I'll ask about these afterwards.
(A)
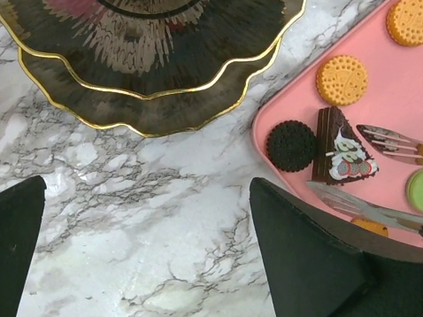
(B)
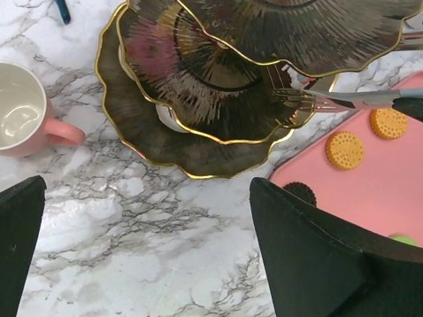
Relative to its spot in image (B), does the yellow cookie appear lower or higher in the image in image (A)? higher
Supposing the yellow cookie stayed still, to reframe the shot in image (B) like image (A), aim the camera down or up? down
